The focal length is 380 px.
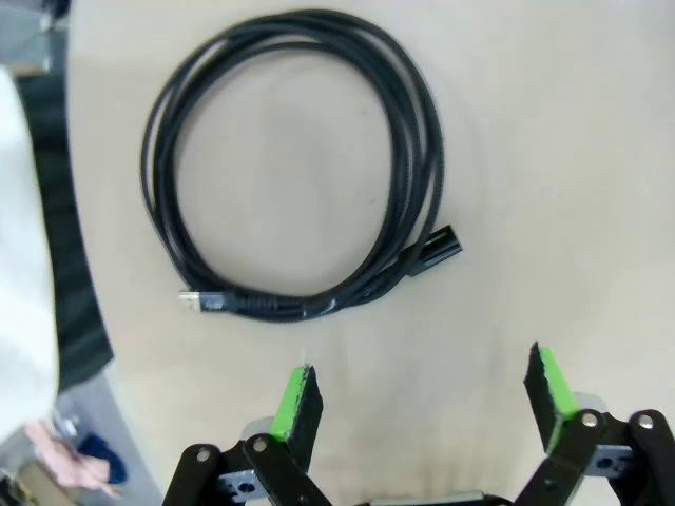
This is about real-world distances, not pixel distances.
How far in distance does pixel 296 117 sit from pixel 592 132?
4.34 inches

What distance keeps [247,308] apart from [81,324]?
11.7 centimetres

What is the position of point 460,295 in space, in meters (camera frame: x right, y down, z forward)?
(0.048, 0.015, 0.147)

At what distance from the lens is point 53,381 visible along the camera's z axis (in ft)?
0.66

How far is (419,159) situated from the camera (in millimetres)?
127

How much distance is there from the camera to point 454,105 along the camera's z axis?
12.1 centimetres

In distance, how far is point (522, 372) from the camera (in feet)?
0.52

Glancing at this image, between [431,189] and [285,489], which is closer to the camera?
[285,489]

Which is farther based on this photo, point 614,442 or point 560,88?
point 560,88

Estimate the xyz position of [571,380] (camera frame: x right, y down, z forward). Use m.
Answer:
(0.113, 0.059, 0.157)

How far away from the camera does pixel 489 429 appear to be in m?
0.17

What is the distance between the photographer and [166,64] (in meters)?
0.12

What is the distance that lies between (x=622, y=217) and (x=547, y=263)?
3.9 cm

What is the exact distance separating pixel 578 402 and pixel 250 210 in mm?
132

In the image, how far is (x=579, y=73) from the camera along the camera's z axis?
108 millimetres

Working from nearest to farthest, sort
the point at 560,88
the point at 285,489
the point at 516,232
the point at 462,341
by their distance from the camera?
the point at 285,489
the point at 560,88
the point at 516,232
the point at 462,341

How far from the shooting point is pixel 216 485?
0.275 ft

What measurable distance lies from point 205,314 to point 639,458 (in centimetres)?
17.4

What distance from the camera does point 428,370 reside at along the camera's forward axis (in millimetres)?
163

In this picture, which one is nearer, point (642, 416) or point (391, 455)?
point (642, 416)

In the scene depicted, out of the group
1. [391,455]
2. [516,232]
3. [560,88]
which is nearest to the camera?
[560,88]

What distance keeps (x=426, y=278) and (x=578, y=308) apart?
2.80 inches

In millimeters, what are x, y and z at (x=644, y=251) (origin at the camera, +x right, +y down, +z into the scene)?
(133, -3, 129)
